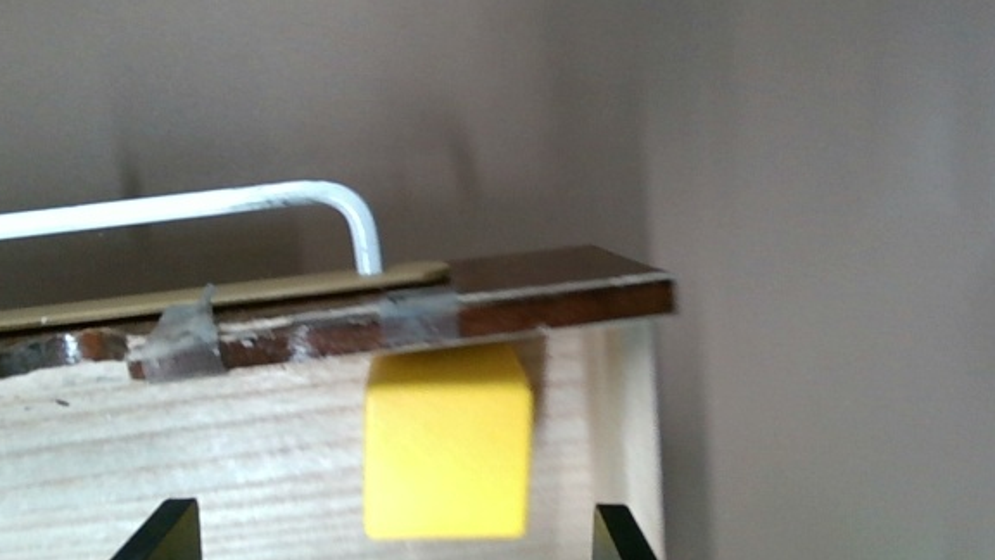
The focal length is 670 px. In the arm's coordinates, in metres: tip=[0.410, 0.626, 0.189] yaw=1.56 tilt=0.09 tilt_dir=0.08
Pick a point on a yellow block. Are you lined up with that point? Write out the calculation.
Yellow block: pixel (448, 412)
Going straight down, the gripper lands at: (407, 456)
Error right in the image ≈ 0.012 m
Error up in the image ≈ 0.014 m
Image right, in the arm's axes = (cos(yaw), sin(yaw)) = (cos(1.56), sin(1.56)) = (0.011, 1.000)
Image up, in the arm's axes = (-sin(yaw), cos(yaw)) = (-1.000, 0.011)
Move = error right · image right + error up · image up = 0.012 · (0.011, 1.000) + 0.014 · (-1.000, 0.011) = (-0.014, 0.012) m
New position = tip + move = (0.410, 0.626) + (-0.014, 0.012) = (0.396, 0.638) m
Distance to move = √((-0.014)² + 0.012²) = 0.018 m
Lined up (within 0.02 m)? 0.018 < 0.02, so yes
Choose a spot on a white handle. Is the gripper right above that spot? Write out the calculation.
White handle: pixel (266, 196)
Going straight down, the gripper lands at: (407, 456)
Error right in the image ≈ -0.041 m
Error up in the image ≈ 0.076 m
Image right, in the arm's axes = (cos(yaw), sin(yaw)) = (cos(1.56), sin(1.56)) = (0.011, 1.000)
Image up, in the arm's axes = (-sin(yaw), cos(yaw)) = (-1.000, 0.011)
Move = error right · image right + error up · image up = -0.041 · (0.011, 1.000) + 0.076 · (-1.000, 0.011) = (-0.076, -0.040) m
New position = tip + move = (0.410, 0.626) + (-0.076, -0.040) = (0.334, 0.586) m
Distance to move = √((-0.076)² + (-0.040)²) = 0.086 m
Lined up (within 0.02 m)? 0.086 ≥ 0.02, so no
